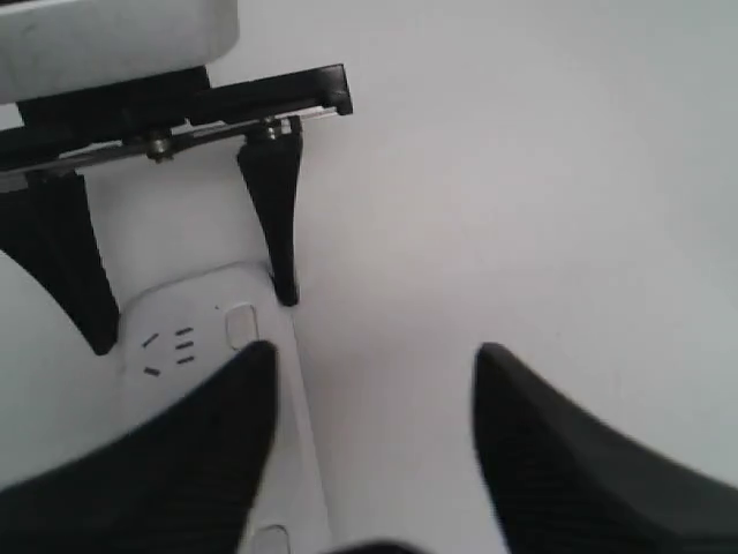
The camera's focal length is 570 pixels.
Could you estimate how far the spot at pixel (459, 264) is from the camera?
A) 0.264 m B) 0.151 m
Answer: A
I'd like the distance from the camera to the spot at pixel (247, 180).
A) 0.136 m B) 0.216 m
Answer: B
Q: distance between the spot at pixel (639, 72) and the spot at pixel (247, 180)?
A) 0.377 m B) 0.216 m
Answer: B
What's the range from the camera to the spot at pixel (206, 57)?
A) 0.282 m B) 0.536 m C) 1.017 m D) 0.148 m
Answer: D
